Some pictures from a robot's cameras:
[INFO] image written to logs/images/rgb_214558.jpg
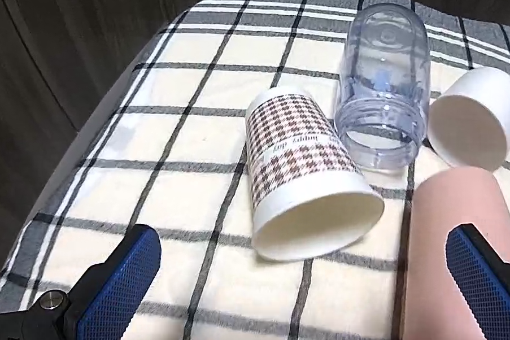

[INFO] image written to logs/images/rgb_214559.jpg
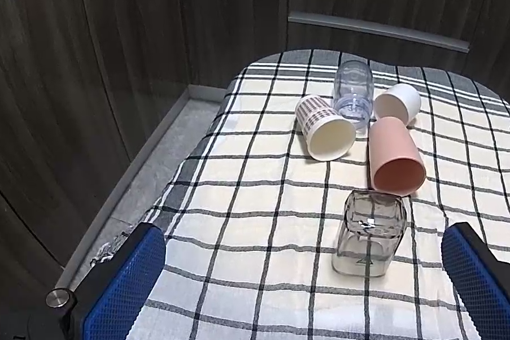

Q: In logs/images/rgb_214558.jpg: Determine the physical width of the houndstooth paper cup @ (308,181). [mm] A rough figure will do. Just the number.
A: 60
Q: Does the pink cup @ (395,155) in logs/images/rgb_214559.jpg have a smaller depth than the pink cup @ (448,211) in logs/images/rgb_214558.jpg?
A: nope
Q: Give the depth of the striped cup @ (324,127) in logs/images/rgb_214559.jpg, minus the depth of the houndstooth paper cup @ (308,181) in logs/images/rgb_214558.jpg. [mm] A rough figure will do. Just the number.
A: 316
